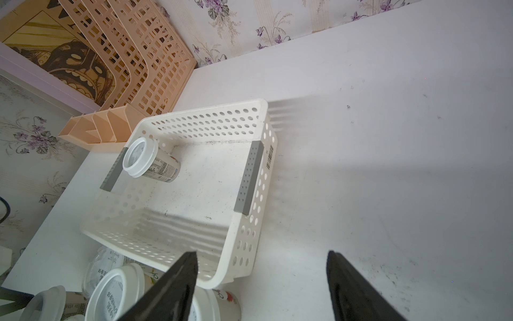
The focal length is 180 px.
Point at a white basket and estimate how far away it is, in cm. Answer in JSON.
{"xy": [163, 220], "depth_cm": 33.3}
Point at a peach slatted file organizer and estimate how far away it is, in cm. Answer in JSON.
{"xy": [104, 47], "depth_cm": 50.4}
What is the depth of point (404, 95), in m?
0.26
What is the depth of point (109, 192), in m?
0.32
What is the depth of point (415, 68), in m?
0.27
